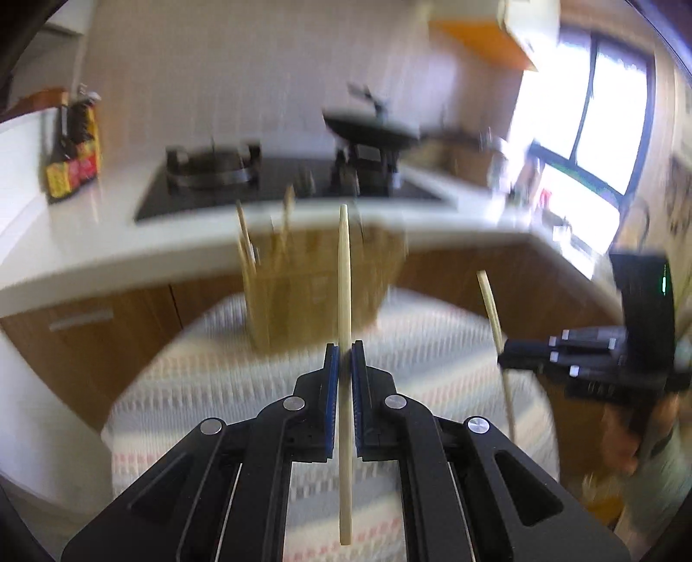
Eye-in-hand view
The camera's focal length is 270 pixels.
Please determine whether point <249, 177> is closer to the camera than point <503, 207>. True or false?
True

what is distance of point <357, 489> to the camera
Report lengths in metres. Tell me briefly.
It's 0.212 metres away.

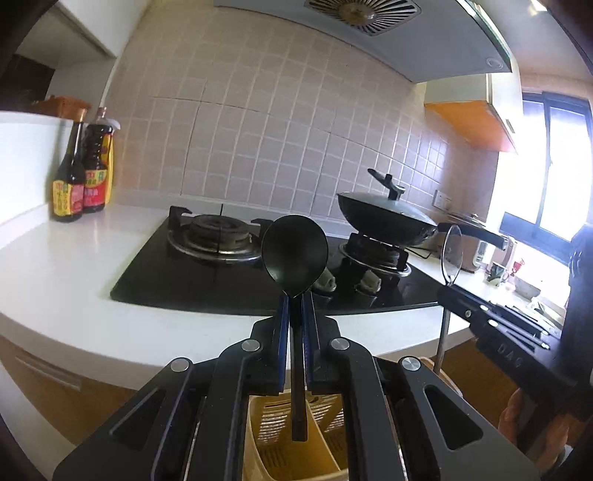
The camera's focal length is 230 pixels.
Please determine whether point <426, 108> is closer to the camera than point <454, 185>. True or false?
True

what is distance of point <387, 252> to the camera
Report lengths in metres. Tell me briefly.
It's 0.580 metres away.

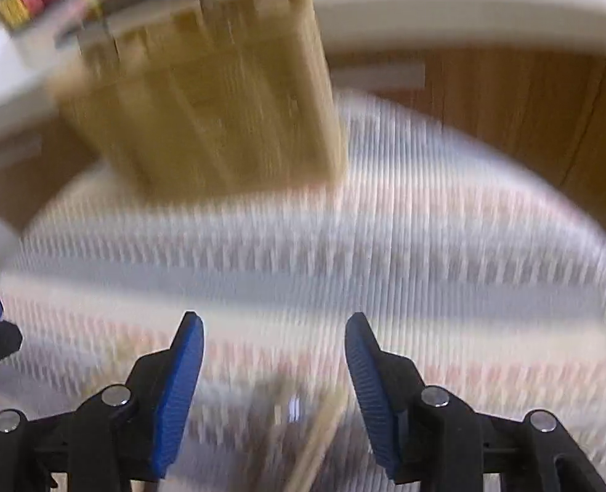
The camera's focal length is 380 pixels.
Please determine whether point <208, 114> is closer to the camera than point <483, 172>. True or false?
True

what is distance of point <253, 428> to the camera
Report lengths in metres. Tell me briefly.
It's 0.214 metres away.

